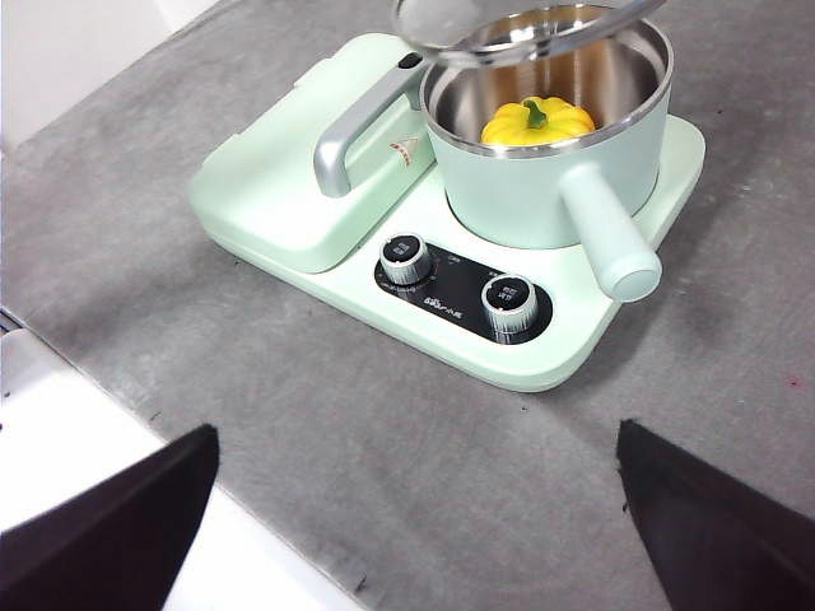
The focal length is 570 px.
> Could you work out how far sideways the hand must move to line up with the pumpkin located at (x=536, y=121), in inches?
right by 3.1 inches
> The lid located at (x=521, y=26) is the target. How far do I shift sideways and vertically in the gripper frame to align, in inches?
right by 2.8 inches and up by 4.2 inches
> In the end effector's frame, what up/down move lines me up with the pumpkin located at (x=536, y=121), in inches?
up by 1.8 inches
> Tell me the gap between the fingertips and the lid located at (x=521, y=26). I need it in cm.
approx. 36.4 centimeters
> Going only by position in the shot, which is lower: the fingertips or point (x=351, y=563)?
point (x=351, y=563)
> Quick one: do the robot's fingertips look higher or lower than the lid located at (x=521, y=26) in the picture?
lower
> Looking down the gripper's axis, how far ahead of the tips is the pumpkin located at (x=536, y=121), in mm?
approx. 302 millimeters
